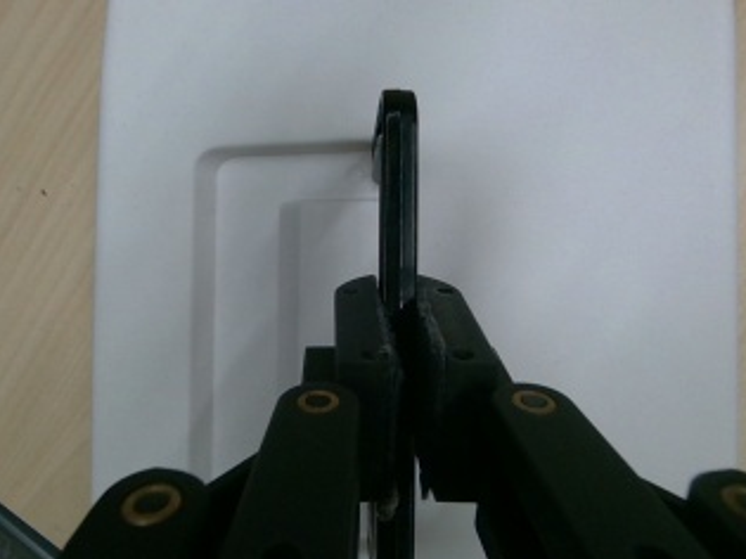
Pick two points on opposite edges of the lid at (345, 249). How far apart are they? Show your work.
Actual span ~ 22.1 cm
Edge pixels: (98, 249), (735, 249)
Span in pixels = 735 - 98 = 637 px
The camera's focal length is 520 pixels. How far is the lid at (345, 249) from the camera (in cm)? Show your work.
Distance = focal length * actual span / span in pixels = 520 * 22.1 / 637 = 18.0 cm
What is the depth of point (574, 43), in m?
0.17
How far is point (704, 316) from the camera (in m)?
0.16
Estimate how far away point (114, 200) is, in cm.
19.4
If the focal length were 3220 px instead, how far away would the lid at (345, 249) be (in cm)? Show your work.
Distance = focal length * actual span / span in pixels = 3220 * 22.1 / 637 = 111.7 cm
